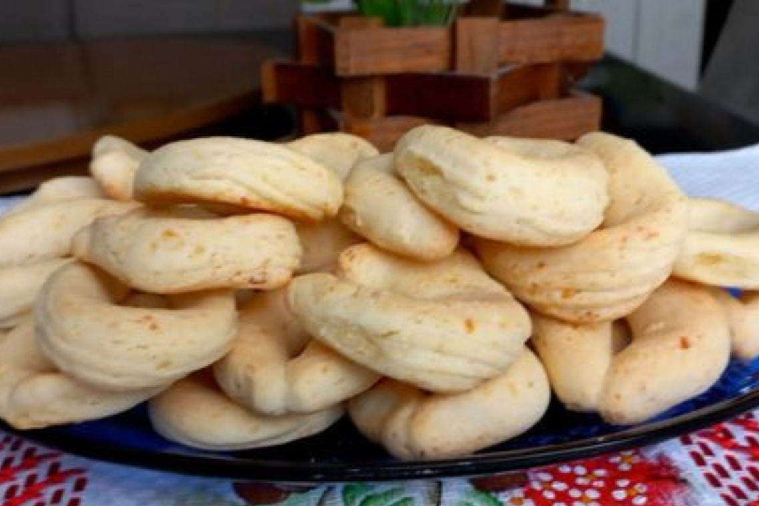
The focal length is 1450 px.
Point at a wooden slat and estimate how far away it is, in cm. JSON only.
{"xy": [417, 91], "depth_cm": 72.7}
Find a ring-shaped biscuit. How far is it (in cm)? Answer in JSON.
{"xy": [413, 316], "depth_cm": 39.0}
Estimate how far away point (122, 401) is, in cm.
39.9
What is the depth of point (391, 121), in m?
0.727
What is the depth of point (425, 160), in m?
0.411
